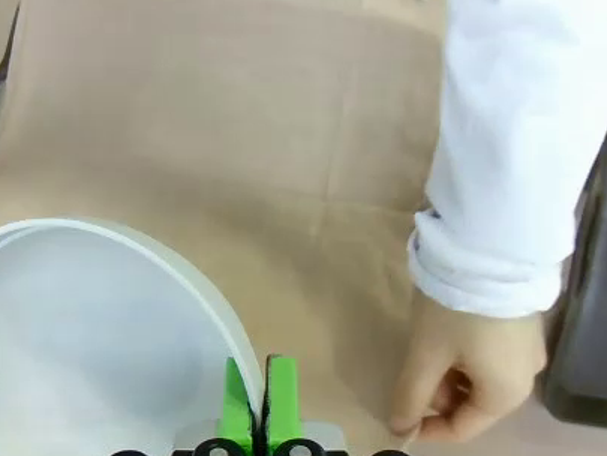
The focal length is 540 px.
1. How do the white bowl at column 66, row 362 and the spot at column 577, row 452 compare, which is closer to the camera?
The white bowl at column 66, row 362
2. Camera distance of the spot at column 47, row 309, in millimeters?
162 millimeters
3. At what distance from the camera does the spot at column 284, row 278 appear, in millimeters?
430 millimeters
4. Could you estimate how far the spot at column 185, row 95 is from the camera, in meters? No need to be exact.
0.45 meters
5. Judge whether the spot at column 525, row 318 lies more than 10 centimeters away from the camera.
Yes
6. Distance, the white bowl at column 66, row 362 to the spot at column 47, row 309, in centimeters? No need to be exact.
2 centimeters
